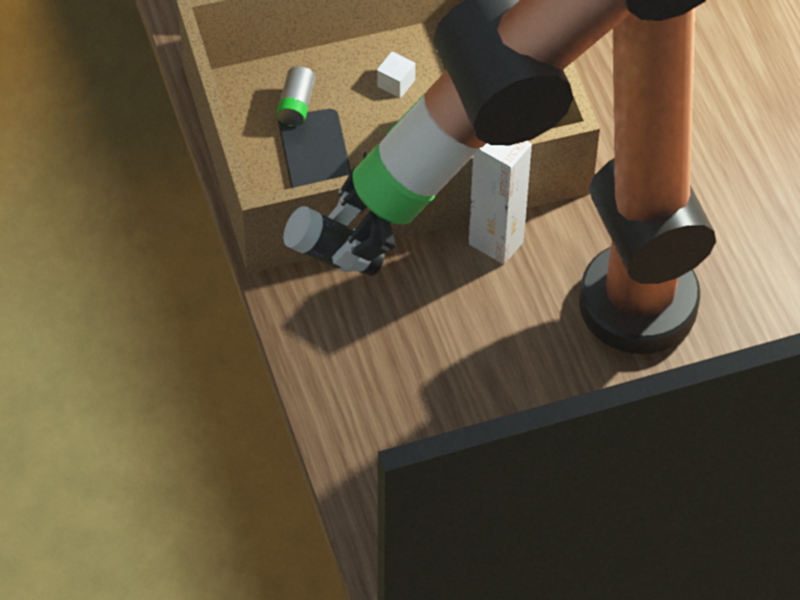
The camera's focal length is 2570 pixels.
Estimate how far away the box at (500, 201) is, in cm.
275.7
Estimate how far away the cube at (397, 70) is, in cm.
291.7
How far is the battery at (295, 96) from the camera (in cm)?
300.6
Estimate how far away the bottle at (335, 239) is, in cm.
251.0
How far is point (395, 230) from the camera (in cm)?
284.1
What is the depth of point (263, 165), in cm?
290.6
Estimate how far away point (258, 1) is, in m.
2.906
